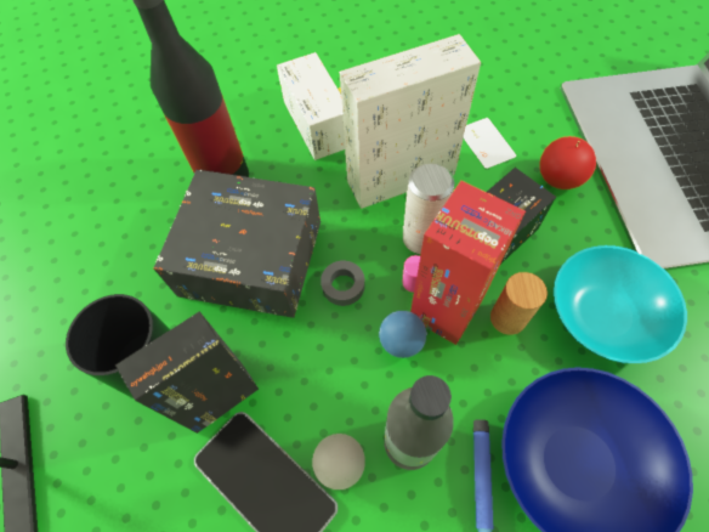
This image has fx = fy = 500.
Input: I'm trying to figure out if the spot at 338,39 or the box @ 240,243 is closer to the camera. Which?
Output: the box @ 240,243
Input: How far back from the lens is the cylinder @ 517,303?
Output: approx. 55.4 cm
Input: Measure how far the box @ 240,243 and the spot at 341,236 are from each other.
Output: approx. 15.5 cm
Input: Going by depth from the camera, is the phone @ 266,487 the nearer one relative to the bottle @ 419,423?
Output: no
